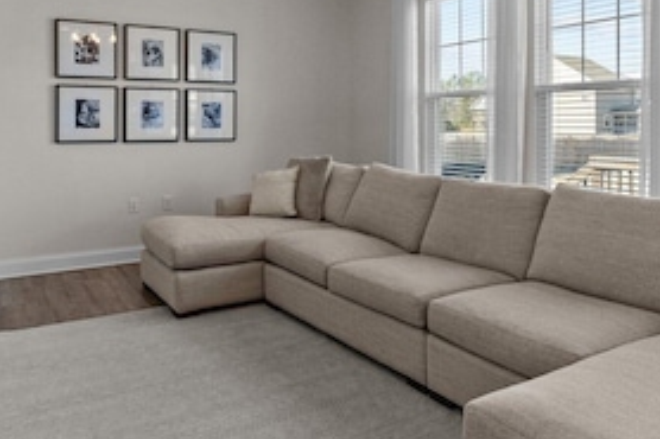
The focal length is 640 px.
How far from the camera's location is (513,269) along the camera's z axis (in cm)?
316

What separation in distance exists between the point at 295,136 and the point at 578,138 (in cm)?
285

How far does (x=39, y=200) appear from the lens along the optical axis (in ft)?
16.7

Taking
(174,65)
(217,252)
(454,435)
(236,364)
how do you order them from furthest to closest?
(174,65), (217,252), (236,364), (454,435)

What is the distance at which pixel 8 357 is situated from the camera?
11.2 ft

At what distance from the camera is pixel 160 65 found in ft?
17.7

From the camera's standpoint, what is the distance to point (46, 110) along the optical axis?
5.03m

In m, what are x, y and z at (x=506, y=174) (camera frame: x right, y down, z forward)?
(1.29, -0.35, 4.67)

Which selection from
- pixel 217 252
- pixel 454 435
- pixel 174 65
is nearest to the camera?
pixel 454 435

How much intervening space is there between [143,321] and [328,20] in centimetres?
367

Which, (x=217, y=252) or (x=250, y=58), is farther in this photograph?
(x=250, y=58)

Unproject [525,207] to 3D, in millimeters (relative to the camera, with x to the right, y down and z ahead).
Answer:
(990, -78, 3250)

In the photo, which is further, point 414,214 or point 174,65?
point 174,65

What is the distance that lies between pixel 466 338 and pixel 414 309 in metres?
0.35

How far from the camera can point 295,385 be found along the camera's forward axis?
3054 millimetres

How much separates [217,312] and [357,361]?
1.17 metres

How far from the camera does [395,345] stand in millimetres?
3082

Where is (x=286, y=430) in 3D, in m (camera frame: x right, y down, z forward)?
(-0.17, 0.80, 2.64)

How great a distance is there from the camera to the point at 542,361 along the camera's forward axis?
2302 mm

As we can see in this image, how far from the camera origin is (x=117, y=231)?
5480 mm

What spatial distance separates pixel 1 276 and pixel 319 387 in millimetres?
3173

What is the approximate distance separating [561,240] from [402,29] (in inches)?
126

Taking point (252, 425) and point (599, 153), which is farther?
point (599, 153)
